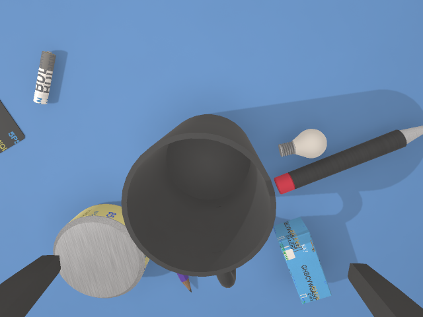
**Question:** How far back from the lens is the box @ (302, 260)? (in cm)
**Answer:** 24.4 cm.

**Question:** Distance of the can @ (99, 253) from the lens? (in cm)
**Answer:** 24.5 cm.

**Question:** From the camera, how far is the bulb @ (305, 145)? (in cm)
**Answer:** 22.8 cm.

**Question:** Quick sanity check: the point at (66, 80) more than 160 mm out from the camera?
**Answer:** Yep.

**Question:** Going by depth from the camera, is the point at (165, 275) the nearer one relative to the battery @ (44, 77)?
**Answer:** Nope.

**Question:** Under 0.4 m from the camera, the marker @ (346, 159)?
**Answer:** Yep.

